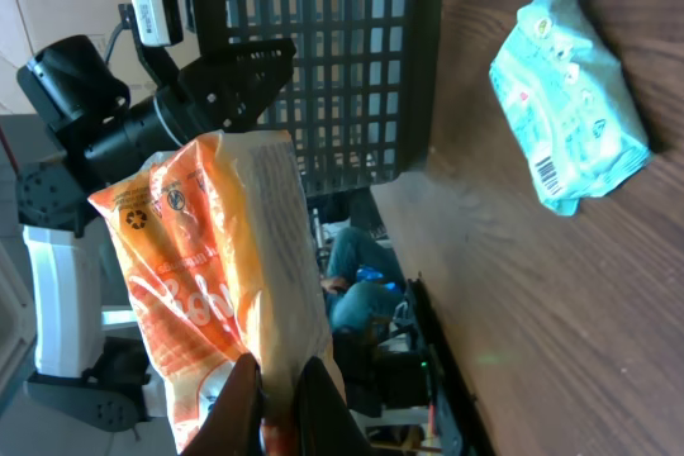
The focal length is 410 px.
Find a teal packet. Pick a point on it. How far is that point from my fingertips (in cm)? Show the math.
Where the fingertips would meet: pixel (291, 376), depth ≈ 9.5 cm
Teal packet: pixel (556, 75), depth ≈ 23.4 cm
Forward = object depth − fingertip depth = 23.4 − 9.5 = 13.9 cm
Right of the fingertips ≈ 15.2 cm
Down from the fingertips ≈ -12.1 cm
Total distance = √(forward² + right² + down²) = √(13.9² + 15.2² + (-12.1)²) = 23.9 cm
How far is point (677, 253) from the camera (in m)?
0.191
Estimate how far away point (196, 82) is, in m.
0.298
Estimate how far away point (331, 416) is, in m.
0.067
